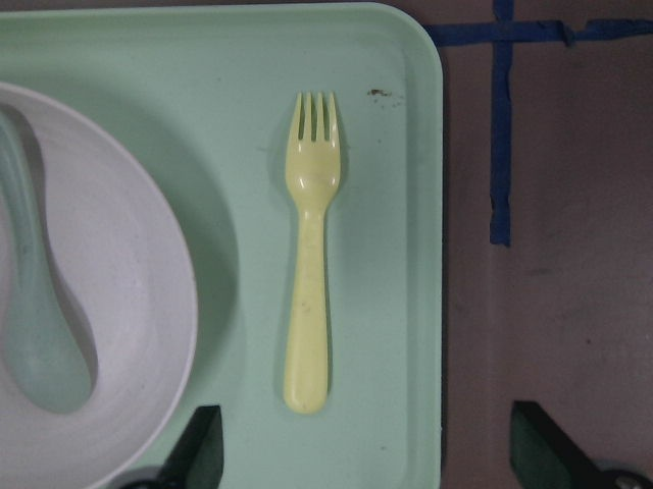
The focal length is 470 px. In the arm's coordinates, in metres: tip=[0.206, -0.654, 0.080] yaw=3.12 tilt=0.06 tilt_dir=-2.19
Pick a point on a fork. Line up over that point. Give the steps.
Fork: at (312, 274)
Going straight down, the gripper lands at: (348, 350)
Offset right in the image: about -0.017 m
Offset up in the image: about 0.040 m
Image right, in the arm's axes = (cos(yaw), sin(yaw)) = (cos(3.12), sin(3.12)) = (-1.000, 0.022)
Image up, in the arm's axes = (-sin(yaw), cos(yaw)) = (-0.022, -1.000)
Move = offset right * image right + offset up * image up = -0.017 * (-1.000, 0.022) + 0.040 * (-0.022, -1.000) = (0.016, -0.040) m
Goal = tip + move = (0.206, -0.654) + (0.016, -0.040) = (0.222, -0.694) m
Length of the move = sqrt(0.016^2 + (-0.040)^2) = 0.043 m
Lined up already (within 0.02 m)? 0.043 >= 0.02, so no
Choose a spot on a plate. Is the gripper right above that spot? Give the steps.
Plate: at (122, 285)
Going straight down, the gripper lands at: (348, 350)
Offset right in the image: about -0.109 m
Offset up in the image: about 0.038 m
Image right, in the arm's axes = (cos(yaw), sin(yaw)) = (cos(3.12), sin(3.12)) = (-1.000, 0.022)
Image up, in the arm's axes = (-sin(yaw), cos(yaw)) = (-0.022, -1.000)
Move = offset right * image right + offset up * image up = -0.109 * (-1.000, 0.022) + 0.038 * (-0.022, -1.000) = (0.108, -0.040) m
Goal = tip + move = (0.206, -0.654) + (0.108, -0.040) = (0.314, -0.694) m
Length of the move = sqrt(0.108^2 + (-0.040)^2) = 0.115 m
Lined up (within 0.02 m)? 0.115 >= 0.02, so no
